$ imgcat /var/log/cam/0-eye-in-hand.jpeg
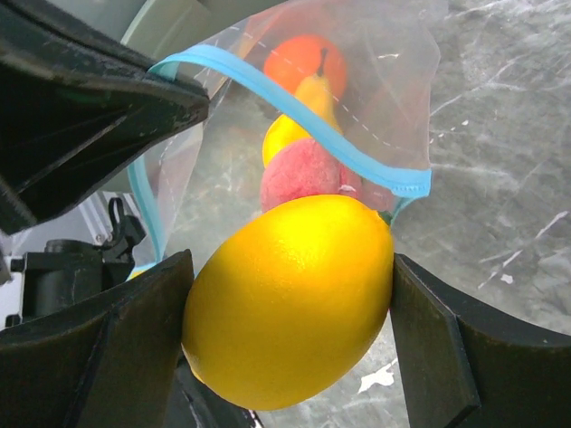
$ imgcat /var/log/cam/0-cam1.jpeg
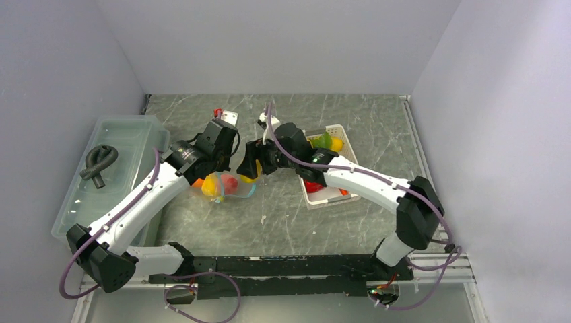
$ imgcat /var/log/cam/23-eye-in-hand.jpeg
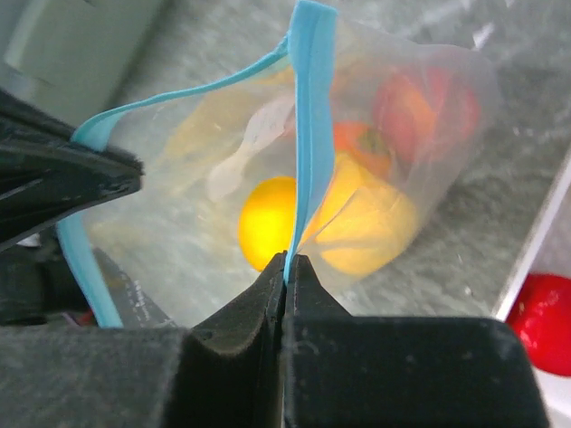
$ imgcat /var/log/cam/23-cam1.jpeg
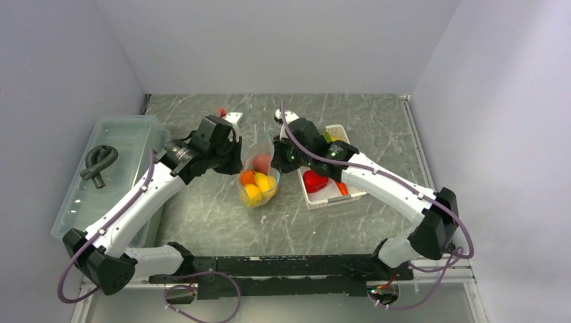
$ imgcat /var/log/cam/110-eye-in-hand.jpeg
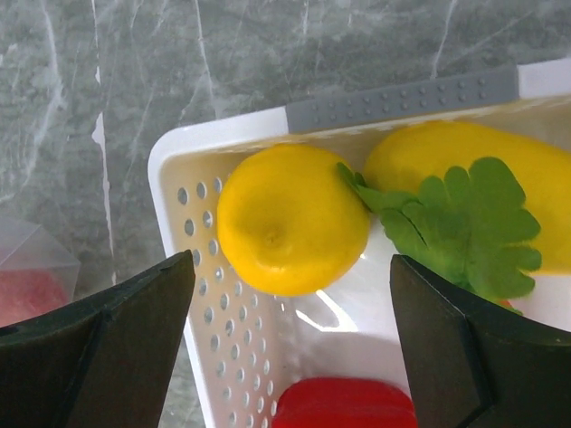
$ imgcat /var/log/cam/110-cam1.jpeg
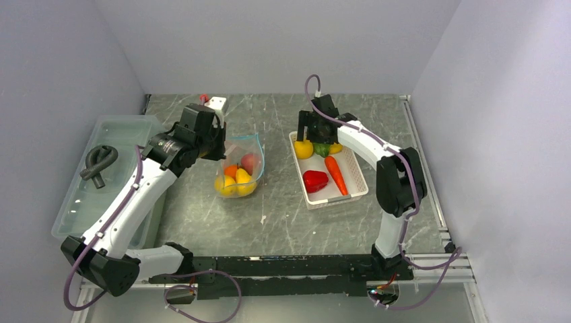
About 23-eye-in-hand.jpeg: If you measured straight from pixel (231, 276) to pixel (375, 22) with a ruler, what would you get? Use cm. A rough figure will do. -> 30 centimetres
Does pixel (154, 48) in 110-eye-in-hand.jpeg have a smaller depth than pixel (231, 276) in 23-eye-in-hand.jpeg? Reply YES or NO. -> YES
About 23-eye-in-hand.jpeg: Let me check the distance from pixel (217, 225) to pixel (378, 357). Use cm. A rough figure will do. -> 42 centimetres
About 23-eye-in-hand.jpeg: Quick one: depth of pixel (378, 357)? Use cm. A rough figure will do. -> 3 centimetres
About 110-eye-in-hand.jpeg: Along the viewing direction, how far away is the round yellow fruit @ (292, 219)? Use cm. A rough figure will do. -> 17 centimetres
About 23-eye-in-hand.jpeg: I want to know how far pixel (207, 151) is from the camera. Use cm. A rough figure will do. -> 45 centimetres
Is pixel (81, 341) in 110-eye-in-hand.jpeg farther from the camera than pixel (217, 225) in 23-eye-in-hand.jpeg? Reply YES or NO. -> NO
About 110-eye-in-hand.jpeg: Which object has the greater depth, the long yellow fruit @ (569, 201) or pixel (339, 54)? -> Pixel (339, 54)
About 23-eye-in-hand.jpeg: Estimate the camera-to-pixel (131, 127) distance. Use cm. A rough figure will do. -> 49 centimetres
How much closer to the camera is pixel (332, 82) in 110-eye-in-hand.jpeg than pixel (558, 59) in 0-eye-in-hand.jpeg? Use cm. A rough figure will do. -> 6 centimetres
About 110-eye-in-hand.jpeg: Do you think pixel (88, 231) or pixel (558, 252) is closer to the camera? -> Pixel (558, 252)
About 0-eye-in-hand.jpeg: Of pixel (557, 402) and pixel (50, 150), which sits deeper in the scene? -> Pixel (50, 150)
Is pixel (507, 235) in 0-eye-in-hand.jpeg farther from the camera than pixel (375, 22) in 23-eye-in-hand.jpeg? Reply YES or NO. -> NO
